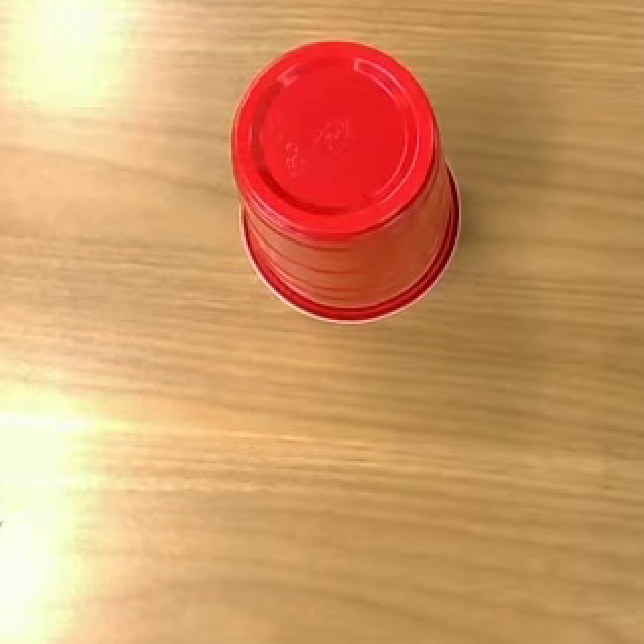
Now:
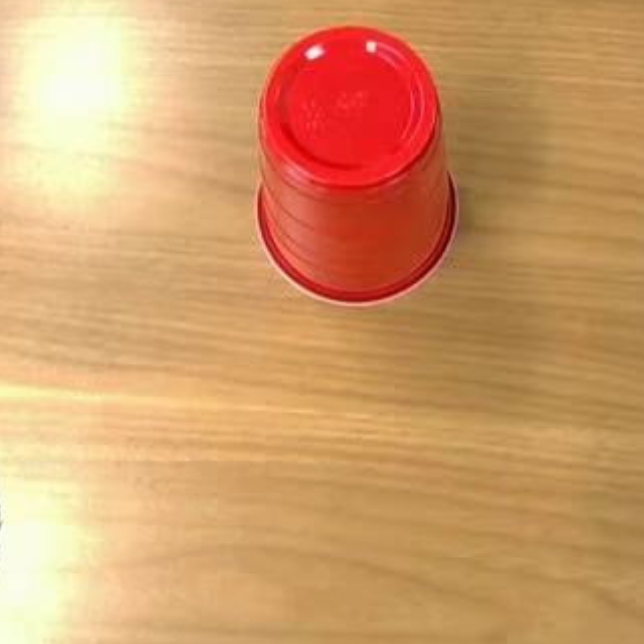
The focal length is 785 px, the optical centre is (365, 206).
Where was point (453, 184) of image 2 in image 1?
[456, 187]
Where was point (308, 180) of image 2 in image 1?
[287, 226]
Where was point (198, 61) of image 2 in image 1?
[175, 47]
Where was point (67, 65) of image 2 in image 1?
[31, 53]
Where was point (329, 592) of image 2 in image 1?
[322, 627]
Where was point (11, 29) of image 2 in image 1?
out of view
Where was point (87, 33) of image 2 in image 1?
[51, 15]
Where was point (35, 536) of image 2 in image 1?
[15, 569]
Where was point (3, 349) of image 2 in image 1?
out of view
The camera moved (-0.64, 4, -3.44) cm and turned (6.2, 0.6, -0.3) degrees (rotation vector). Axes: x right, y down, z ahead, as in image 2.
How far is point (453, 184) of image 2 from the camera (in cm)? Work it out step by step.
Match in image 1: (456, 187)
Lens distortion: small
Without the rotation = (456, 187) rotated by (-6.2, -0.6, 0.3) degrees = (448, 273)
Parallax in y = 273 - 184 = 89 px
Pixels from centre = 273 - 206 = 67 px
Depth = (focal length × move down - pixels from centre × move ahead) / parallax = (785 × 4 - 67 × (-3.44)) / 89 = (3140 - (-230.48)) / 89 = 3370.48 / 89 = 37.9 cm
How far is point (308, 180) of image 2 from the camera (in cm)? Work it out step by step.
Match in image 1: (287, 226)
Lens distortion: small
Without the rotation = (287, 226) rotated by (-6.2, -0.6, 0.3) degrees = (278, 311)
Parallax in y = 311 - 180 = 131 px
Pixels from centre = 311 - 206 = 105 px
Depth = (focal length × move down - pixels from centre × move ahead) / parallax = (785 × 4 - 105 × (-3.44)) / 131 = (3140 - (-361.2)) / 131 = 3501.2 / 131 = 26.7 cm
